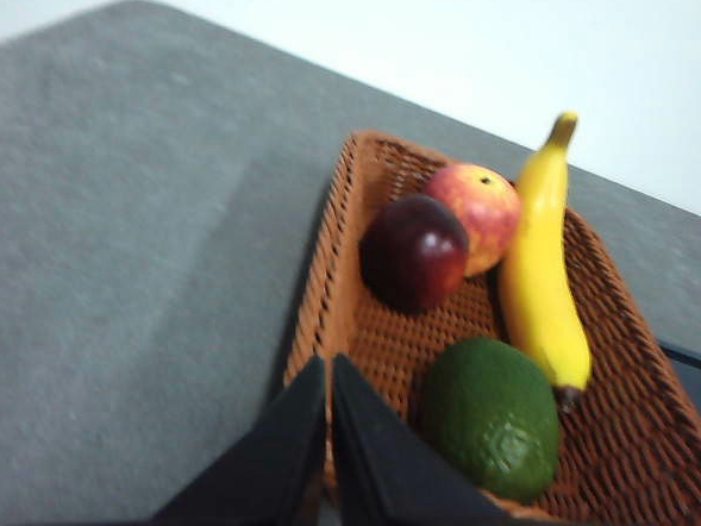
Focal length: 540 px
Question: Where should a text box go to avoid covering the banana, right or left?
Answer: left

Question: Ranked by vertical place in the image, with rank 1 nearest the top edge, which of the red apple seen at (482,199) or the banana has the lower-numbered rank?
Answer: the red apple

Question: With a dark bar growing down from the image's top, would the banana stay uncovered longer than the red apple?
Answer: yes

